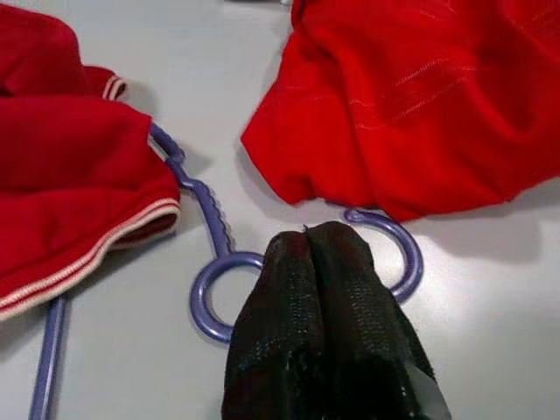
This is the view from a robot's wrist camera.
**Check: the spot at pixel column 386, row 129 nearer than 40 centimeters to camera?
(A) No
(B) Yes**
B

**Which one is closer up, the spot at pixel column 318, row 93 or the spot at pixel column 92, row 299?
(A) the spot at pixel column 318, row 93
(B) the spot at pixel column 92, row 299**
B

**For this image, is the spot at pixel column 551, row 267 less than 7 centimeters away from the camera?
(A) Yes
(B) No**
B

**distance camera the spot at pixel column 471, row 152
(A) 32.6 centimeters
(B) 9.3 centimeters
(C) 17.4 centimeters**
C

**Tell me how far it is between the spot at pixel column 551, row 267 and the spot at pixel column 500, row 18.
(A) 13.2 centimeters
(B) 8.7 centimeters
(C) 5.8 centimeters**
A

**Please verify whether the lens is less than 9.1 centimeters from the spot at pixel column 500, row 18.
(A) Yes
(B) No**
B

